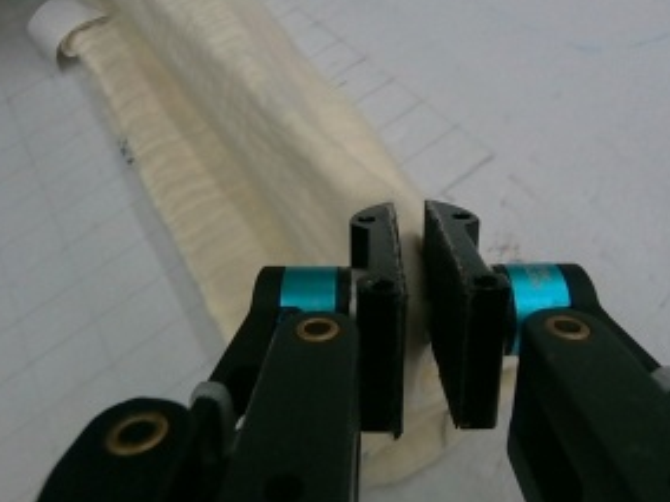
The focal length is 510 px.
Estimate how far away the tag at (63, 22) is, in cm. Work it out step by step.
Real size: about 3.5 cm
Opposite edges: (40, 51), (82, 0)
Size in the image = sqrt((82 - 40)^2 + (51 - 0)^2) = 66 px
Distance from the camera = focal length * real size / size in the image = 510 * 3.5 / 66 = 27.0 cm
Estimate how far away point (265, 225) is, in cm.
18.0
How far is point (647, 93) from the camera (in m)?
0.183
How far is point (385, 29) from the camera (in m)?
0.232
